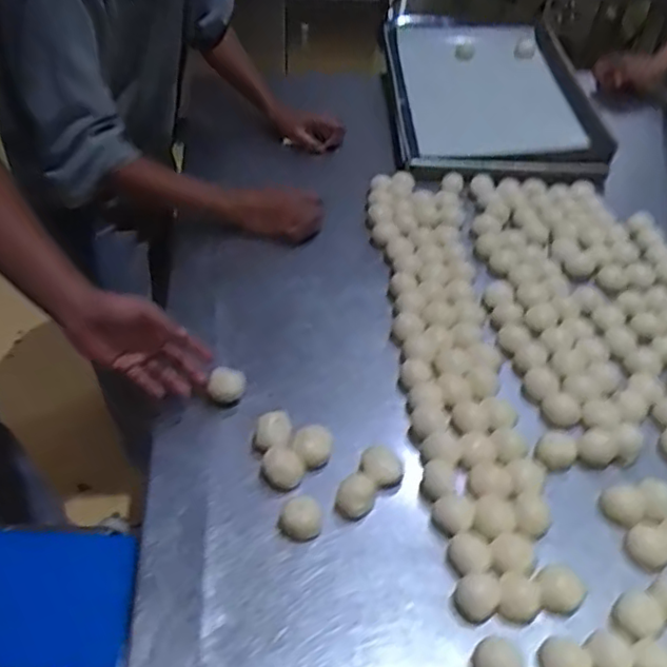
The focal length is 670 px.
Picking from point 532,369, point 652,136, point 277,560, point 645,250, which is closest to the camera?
point 277,560

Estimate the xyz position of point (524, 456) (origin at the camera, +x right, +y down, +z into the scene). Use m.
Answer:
(0.220, 0.142, 0.772)

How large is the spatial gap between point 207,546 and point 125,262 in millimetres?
862

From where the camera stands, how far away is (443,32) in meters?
1.41

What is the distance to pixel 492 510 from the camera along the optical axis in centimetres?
71.9

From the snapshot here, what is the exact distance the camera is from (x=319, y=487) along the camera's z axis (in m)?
0.75

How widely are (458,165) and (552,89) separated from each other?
0.46 metres

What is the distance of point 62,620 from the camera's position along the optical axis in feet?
2.48

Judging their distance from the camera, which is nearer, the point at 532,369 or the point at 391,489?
the point at 391,489

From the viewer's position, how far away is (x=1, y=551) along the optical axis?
773 mm

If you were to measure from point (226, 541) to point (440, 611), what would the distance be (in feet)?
0.75

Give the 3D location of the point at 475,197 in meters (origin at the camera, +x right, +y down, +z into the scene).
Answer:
(0.237, -0.227, 1.112)

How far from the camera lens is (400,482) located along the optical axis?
0.75 meters

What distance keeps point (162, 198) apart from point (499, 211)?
0.59 metres

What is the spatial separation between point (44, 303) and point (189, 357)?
18.7 cm

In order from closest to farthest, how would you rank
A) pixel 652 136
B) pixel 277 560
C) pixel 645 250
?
1. pixel 277 560
2. pixel 645 250
3. pixel 652 136

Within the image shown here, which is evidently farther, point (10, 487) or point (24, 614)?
point (10, 487)

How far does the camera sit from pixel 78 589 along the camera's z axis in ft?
2.53

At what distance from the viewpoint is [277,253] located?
108.9cm

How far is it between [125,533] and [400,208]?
64.6 centimetres

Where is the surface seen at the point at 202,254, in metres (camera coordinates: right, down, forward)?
(-0.222, -0.134, 1.135)

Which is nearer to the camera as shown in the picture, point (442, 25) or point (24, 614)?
point (24, 614)

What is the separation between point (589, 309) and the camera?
0.97m
